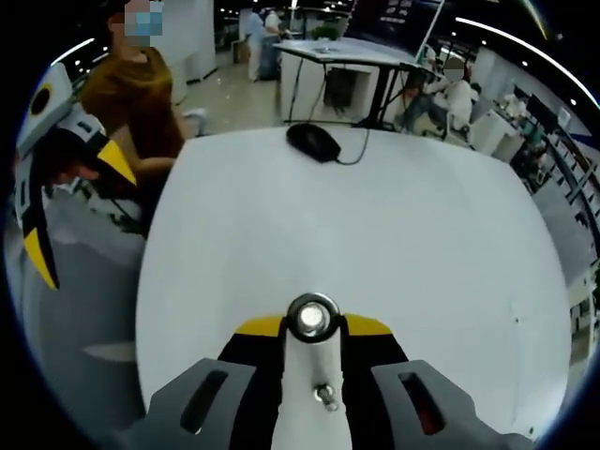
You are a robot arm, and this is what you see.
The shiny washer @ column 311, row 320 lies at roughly 0.4 ft from the camera.
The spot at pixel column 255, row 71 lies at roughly 9.0 ft from the camera.
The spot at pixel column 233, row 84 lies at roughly 9.1 ft from the camera.
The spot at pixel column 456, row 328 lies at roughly 0.6 ft from the camera.
